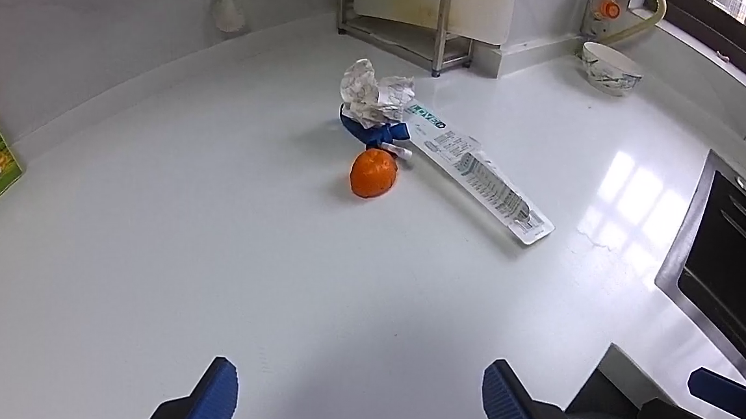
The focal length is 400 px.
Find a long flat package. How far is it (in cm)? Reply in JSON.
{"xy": [481, 178], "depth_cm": 33.9}
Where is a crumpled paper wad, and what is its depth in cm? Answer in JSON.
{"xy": [371, 89], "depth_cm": 33.3}
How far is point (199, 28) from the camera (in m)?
0.451
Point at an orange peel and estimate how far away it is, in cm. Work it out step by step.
Pixel: (372, 173)
Edges: (351, 168), (395, 179)
Span in pixels = √((395 - 351)² + (179 - 168)²) = 45 px
True span ≈ 4.0 cm
Distance = focal length · true span / span in pixels = 400 · 4.0 / 45 = 35.6 cm
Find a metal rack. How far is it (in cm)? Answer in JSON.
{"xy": [399, 6], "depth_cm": 48.2}
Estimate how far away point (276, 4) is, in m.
0.497
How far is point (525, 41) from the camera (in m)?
0.523
